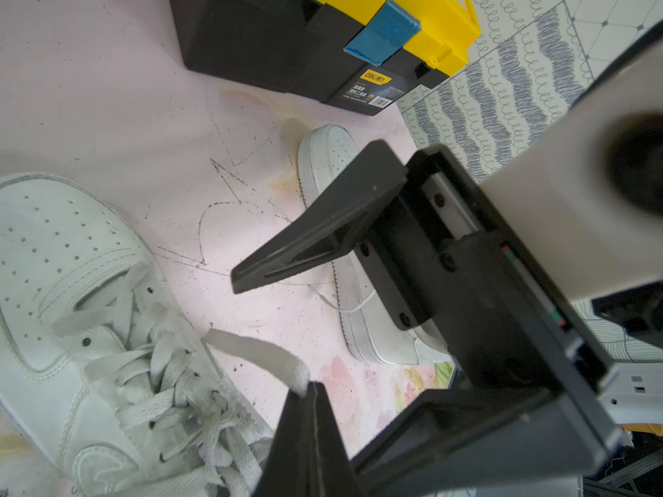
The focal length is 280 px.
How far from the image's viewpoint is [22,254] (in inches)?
5.00

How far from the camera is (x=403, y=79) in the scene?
0.403 m

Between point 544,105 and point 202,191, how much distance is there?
0.601 m

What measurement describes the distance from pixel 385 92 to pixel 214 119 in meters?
0.263

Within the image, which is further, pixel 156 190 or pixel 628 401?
pixel 628 401

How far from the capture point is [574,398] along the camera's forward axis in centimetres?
9.2

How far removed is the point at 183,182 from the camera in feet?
0.800

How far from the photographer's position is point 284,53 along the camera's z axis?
28.4 cm

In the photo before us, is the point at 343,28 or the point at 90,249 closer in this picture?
the point at 90,249

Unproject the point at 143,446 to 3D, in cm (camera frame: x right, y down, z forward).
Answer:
(-8.7, 8.5, 12.2)

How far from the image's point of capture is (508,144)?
1.918ft

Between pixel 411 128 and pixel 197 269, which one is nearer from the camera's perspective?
pixel 197 269

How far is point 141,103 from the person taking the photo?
231mm

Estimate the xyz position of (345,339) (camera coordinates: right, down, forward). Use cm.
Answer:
(1.5, 10.2, 34.2)

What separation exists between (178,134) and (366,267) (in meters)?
0.218

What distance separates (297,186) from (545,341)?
286 millimetres

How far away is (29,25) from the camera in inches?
7.29
